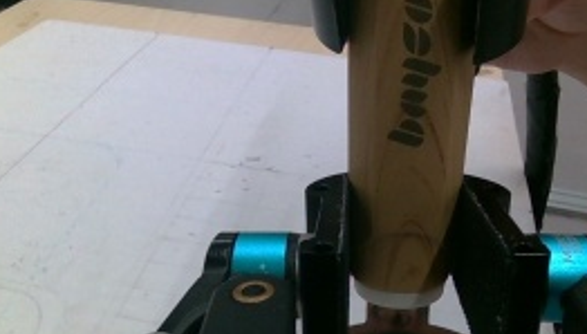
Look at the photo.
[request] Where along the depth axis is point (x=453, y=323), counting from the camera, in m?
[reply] 0.264 meters
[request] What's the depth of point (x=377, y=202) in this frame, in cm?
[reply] 9.5 centimeters
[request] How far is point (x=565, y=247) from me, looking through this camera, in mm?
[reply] 75 millimeters
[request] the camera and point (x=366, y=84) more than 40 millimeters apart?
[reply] yes
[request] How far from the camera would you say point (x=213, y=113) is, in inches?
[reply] 17.0 inches
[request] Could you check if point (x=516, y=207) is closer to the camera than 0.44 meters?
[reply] yes
